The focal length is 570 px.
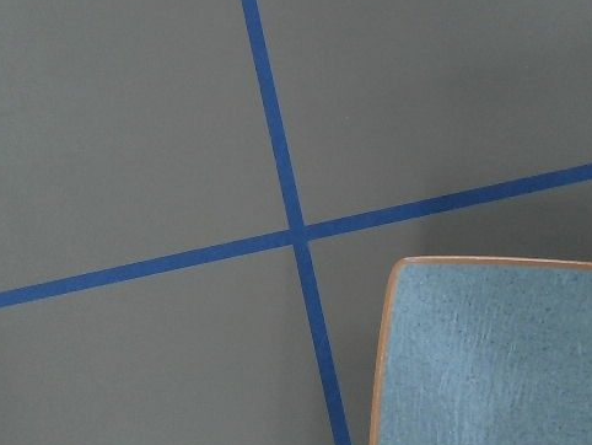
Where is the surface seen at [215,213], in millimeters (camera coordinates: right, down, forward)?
(-54, -6, 382)

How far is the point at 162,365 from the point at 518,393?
220mm

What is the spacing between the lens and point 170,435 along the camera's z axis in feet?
1.220

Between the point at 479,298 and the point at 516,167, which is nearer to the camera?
the point at 479,298

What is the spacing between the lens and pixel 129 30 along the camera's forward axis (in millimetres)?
394

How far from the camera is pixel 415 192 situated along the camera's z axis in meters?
0.377

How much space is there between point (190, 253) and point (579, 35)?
0.295m

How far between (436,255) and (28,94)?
0.984ft

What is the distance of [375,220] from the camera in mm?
377

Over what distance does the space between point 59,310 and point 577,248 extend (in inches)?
13.52

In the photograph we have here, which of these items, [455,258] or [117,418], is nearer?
[455,258]

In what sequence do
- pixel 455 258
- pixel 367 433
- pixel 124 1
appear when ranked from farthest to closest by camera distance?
pixel 124 1
pixel 367 433
pixel 455 258

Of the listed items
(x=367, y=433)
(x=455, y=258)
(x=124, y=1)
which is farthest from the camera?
(x=124, y=1)

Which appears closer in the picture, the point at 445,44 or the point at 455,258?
the point at 455,258

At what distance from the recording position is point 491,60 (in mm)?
382

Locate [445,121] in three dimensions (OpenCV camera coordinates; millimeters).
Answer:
(99, -67, 380)

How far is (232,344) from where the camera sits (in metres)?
0.375

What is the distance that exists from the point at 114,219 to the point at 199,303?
8.1cm

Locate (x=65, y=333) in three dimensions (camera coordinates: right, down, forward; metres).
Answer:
(-0.155, 0.075, 0.380)

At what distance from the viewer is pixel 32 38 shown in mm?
397

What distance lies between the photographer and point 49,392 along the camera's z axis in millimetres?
377

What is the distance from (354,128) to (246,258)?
11.3 cm

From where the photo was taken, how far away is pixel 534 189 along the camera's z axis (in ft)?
1.227
